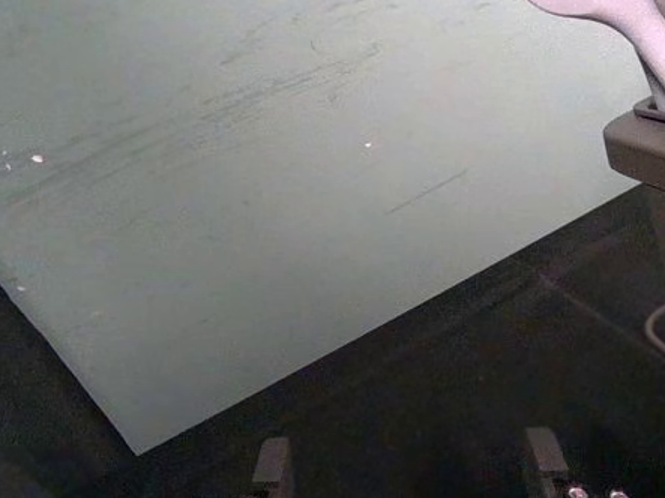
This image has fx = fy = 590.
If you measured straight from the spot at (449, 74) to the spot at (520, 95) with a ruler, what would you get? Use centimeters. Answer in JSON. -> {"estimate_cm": 10.5}
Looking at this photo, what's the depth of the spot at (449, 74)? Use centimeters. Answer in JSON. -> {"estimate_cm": 69.6}
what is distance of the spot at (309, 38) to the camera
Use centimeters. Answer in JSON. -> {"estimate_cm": 64.0}
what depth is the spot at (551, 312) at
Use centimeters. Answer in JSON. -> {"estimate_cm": 48.0}
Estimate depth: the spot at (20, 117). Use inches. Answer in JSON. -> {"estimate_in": 23.5}
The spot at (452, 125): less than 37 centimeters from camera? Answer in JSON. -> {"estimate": false}
